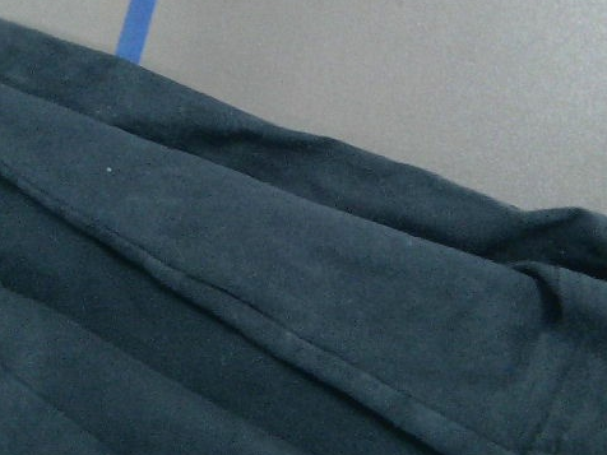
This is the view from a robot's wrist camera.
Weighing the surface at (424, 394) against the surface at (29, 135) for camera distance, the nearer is the surface at (424, 394).
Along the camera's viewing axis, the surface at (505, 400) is 17.0 centimeters out.
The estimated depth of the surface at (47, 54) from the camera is 20.2 centimeters.
